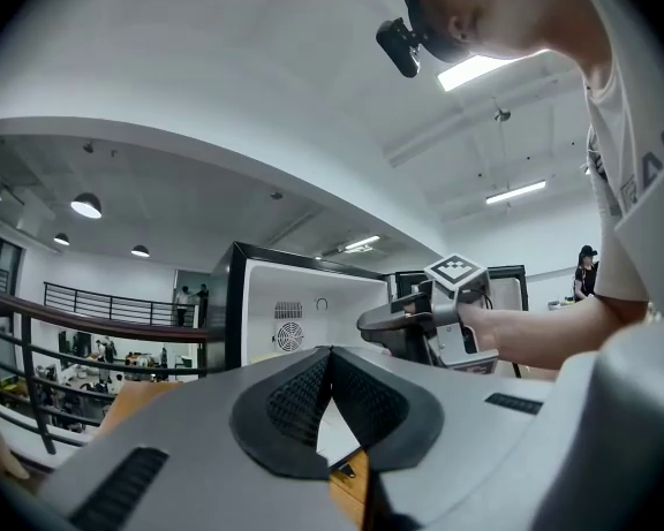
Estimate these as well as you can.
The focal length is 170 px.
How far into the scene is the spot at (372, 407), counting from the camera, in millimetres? 69 mm
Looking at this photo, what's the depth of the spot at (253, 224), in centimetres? 373.7 cm
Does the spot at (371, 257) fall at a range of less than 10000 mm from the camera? yes
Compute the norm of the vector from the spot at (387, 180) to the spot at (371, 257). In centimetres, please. 319.5 cm
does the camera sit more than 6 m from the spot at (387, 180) no
